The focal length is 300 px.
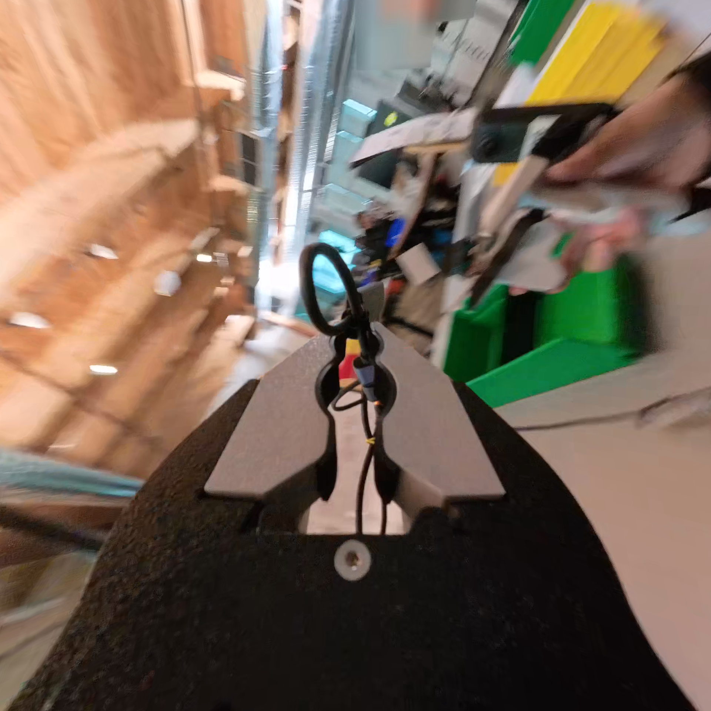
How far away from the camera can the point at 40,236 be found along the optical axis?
203.7 cm

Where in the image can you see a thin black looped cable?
[308, 285]

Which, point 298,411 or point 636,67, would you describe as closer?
point 298,411

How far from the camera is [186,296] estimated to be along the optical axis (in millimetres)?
4776

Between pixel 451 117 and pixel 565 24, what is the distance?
1.306 feet

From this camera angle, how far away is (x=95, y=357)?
2.934 metres

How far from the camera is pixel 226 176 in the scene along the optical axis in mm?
4483

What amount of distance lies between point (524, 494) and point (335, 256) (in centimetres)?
9.7

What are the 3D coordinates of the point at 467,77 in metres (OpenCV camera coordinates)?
(1.762, -4.362, 4.675)

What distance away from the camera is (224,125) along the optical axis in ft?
13.208

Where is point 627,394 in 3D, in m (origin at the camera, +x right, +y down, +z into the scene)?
(0.305, 0.044, 0.334)

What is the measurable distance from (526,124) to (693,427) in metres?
0.309

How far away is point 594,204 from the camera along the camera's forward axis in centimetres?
18.9

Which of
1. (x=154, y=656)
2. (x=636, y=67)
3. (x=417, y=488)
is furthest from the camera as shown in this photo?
(x=636, y=67)

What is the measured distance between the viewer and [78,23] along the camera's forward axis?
2048 millimetres

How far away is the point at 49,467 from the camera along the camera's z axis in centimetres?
237.0

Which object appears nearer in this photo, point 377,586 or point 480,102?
point 377,586
